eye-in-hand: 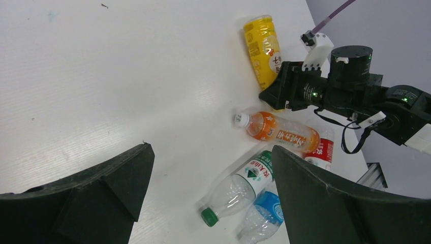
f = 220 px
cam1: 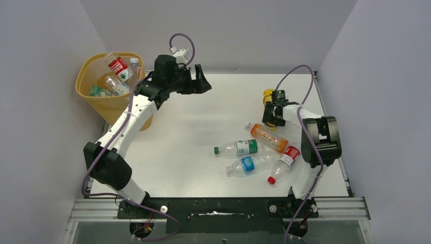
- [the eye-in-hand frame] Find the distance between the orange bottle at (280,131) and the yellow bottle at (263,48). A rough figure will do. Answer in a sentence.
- The vector from the orange bottle at (280,131) to the yellow bottle at (263,48) has a length of 18 centimetres.
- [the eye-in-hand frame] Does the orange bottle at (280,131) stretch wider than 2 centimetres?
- yes
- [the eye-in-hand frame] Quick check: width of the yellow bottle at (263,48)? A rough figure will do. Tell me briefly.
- The width of the yellow bottle at (263,48) is 7 centimetres.
